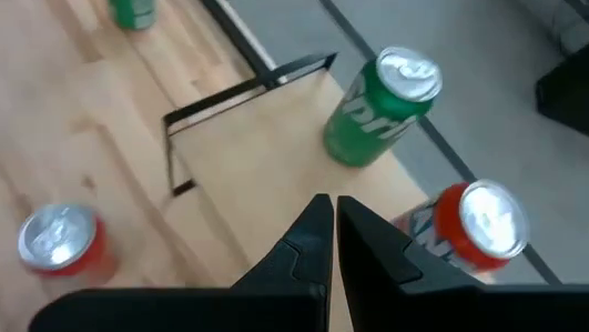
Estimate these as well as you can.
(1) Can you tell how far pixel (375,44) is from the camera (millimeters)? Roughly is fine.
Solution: 1941 millimetres
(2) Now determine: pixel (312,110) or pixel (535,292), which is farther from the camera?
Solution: pixel (312,110)
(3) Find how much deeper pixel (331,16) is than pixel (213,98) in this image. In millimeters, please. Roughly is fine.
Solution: 1619 millimetres
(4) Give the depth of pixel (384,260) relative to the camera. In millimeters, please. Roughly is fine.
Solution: 67 millimetres
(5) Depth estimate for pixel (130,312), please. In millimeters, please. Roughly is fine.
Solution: 36 millimetres
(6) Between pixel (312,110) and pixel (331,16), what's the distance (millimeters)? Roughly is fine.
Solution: 1737 millimetres
